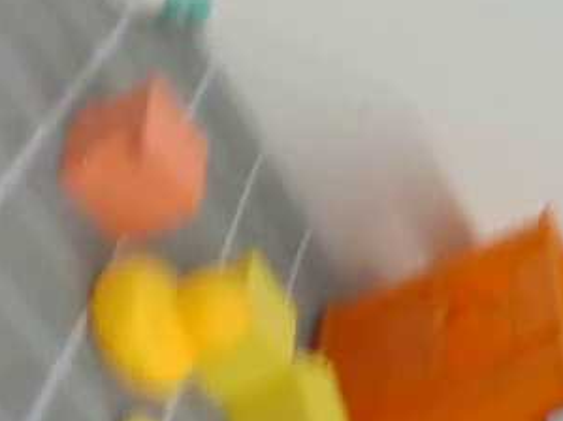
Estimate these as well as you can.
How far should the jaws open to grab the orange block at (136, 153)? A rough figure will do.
About 5 centimetres.
